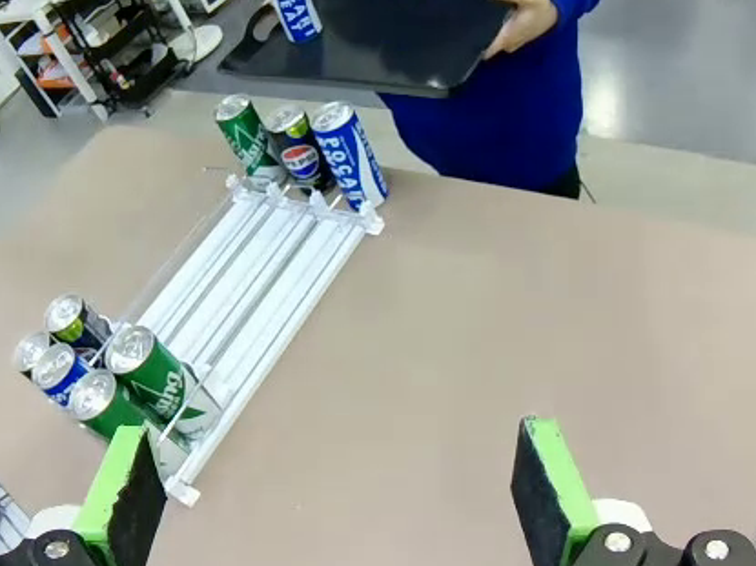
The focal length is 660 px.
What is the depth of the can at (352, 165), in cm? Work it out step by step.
Real size ≈ 12.3 cm
Edges: (326, 104), (368, 201)
Size in the image = √((368 - 326)² + (201 - 104)²) = 106 px
Distance from the camera = focal length × real size / size in the image = 660 × 12.3 / 106 = 76.6 cm
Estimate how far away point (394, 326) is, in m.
0.665
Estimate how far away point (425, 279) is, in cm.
69.3
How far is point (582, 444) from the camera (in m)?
0.513
